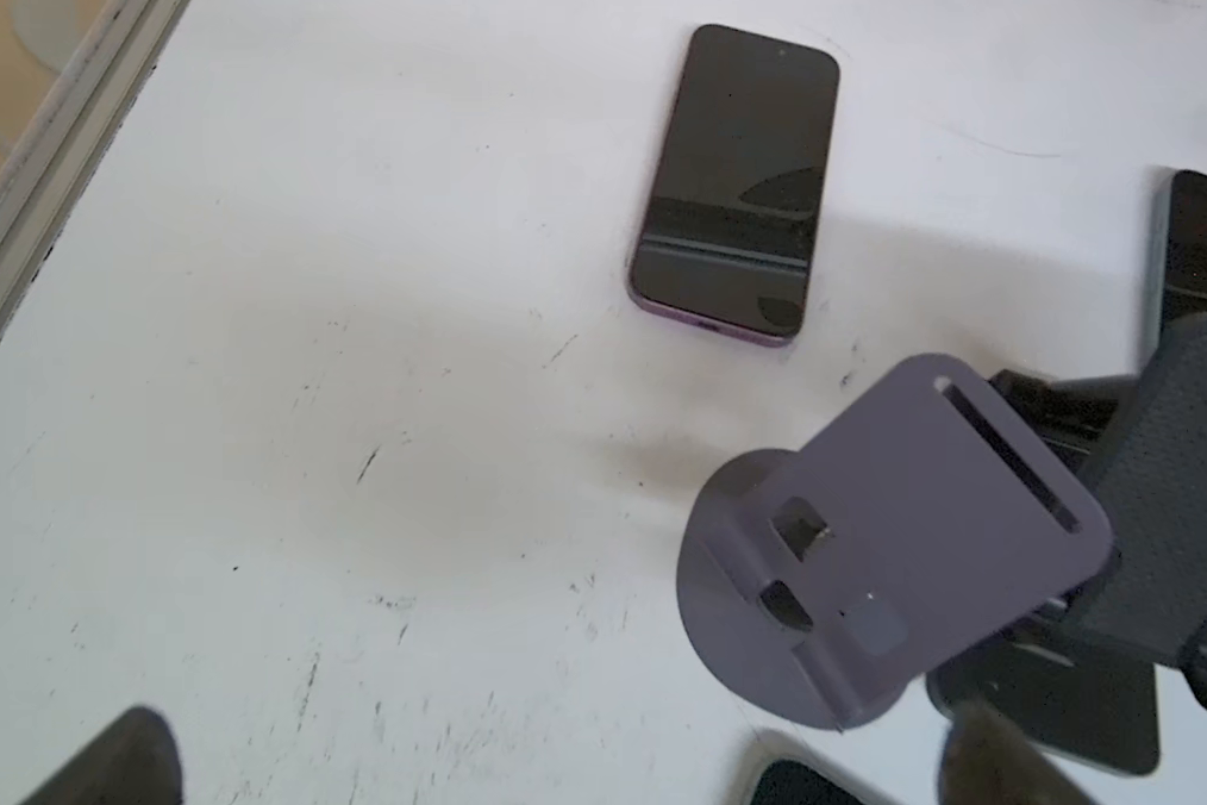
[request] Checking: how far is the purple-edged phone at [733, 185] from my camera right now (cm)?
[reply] about 33.8 cm
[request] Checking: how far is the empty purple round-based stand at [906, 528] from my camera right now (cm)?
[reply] about 19.9 cm
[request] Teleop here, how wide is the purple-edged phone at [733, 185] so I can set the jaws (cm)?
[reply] about 7.0 cm
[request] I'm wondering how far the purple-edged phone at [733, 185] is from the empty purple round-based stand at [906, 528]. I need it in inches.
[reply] about 6.7 in
